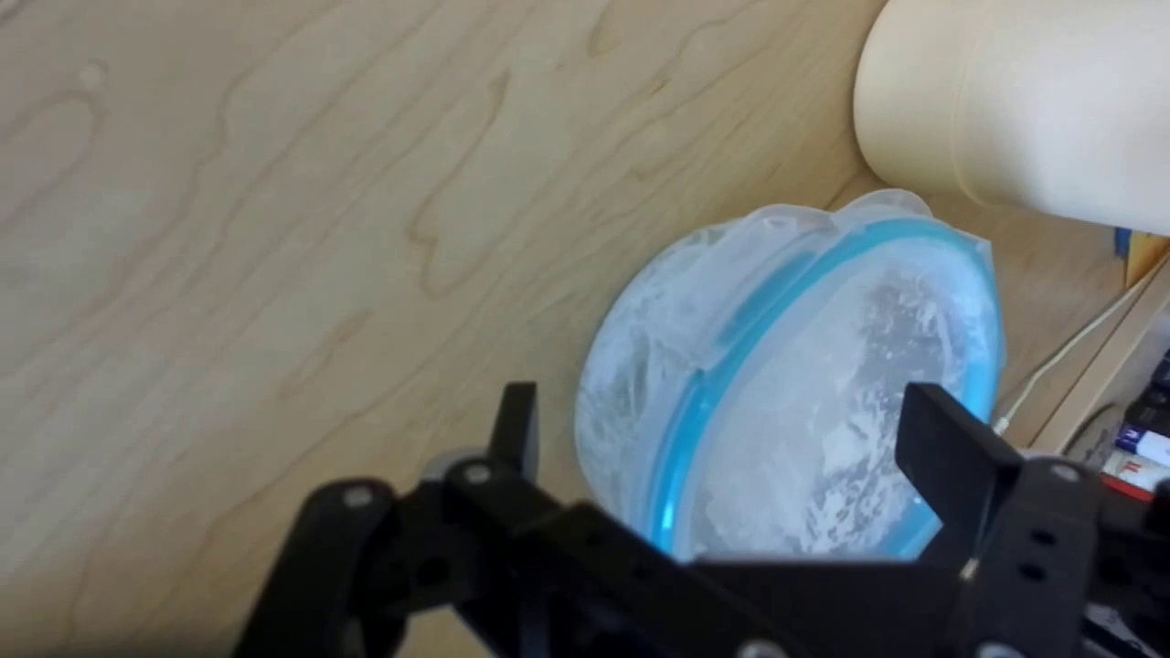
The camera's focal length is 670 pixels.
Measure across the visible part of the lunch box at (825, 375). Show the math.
True span ≈ 16.0 cm
Edges: (581, 375), (999, 375)
Apparent span = 999 - 581 = 418 px
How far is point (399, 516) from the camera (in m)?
0.110
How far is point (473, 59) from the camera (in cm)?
19.6
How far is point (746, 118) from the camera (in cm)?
25.8
